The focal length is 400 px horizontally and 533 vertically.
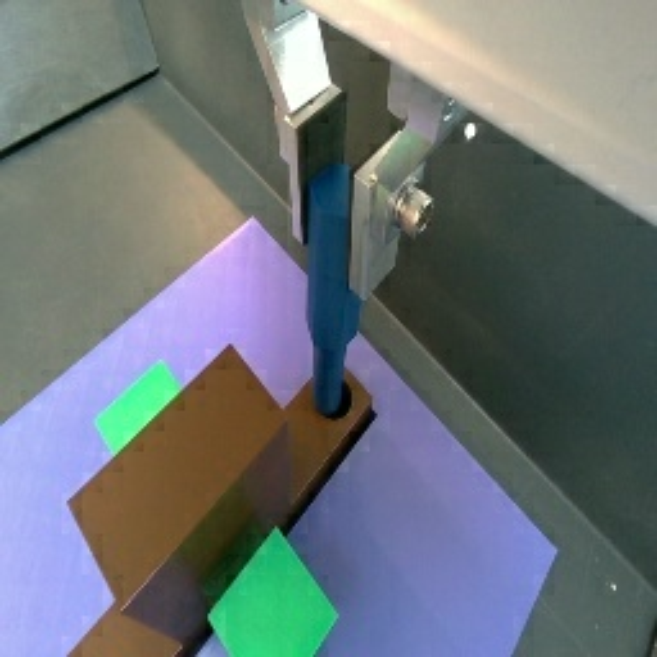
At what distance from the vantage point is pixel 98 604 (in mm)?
171

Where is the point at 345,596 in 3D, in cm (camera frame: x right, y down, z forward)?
(1.1, 9.1, 18.0)

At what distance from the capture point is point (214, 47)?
1.156ft

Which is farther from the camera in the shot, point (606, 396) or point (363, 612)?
point (606, 396)

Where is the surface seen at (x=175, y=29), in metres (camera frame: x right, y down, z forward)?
(-0.140, -0.215, 0.380)

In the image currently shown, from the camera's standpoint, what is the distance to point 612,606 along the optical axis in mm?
238

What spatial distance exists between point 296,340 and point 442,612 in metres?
0.127

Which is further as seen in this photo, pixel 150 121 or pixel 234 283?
pixel 150 121

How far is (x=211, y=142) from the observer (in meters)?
0.383

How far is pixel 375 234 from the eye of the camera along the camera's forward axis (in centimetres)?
12.3

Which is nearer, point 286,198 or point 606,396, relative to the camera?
point 606,396

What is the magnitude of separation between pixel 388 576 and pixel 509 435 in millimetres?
140

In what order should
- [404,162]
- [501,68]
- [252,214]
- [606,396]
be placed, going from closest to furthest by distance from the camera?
1. [501,68]
2. [404,162]
3. [606,396]
4. [252,214]

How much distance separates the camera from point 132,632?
0.522ft

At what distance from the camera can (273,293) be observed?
248 millimetres

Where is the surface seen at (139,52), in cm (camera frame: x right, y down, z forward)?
(-18.8, -21.4, 41.0)

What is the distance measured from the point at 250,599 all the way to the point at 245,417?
44mm

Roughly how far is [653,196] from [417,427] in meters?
0.170

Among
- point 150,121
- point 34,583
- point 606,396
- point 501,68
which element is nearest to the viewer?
point 501,68

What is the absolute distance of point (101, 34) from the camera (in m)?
0.391

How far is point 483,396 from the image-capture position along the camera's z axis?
0.927 ft

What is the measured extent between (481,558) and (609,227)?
14.3cm

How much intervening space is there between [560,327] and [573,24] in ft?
0.687
